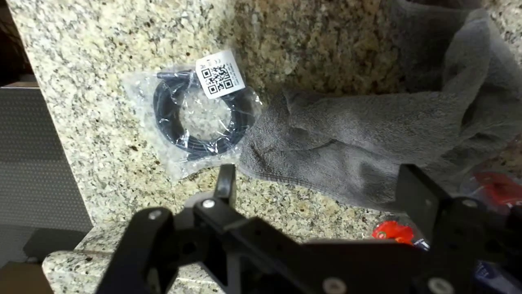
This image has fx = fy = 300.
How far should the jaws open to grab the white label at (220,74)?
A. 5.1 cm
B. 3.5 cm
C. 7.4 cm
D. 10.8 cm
A. 5.1 cm
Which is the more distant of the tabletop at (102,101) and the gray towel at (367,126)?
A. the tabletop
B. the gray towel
A. the tabletop
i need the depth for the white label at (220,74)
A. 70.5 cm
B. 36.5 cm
B. 36.5 cm
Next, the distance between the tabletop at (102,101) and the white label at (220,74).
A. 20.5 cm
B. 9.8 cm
A. 20.5 cm
